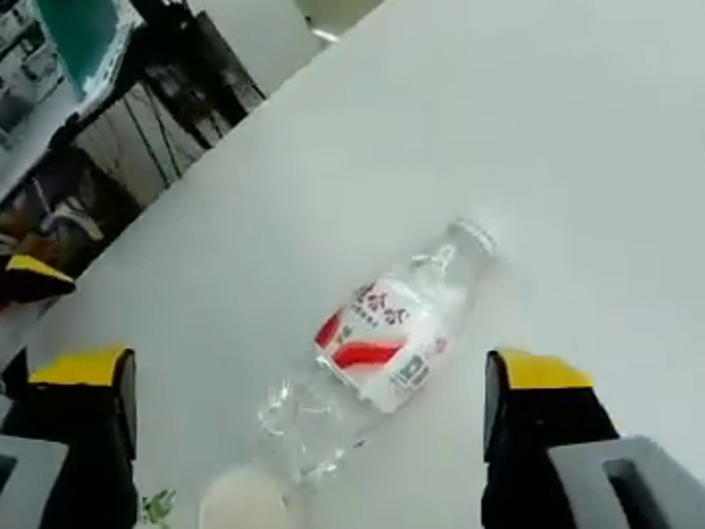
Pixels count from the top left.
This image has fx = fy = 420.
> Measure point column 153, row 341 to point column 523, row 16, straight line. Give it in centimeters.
47.2 centimeters
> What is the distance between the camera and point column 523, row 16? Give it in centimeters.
34.9 centimeters
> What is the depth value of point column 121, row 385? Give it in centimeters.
8.6 centimeters
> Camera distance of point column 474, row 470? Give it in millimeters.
188 millimeters
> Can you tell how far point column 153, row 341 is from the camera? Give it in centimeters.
32.7 centimeters
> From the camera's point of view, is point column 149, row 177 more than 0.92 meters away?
yep
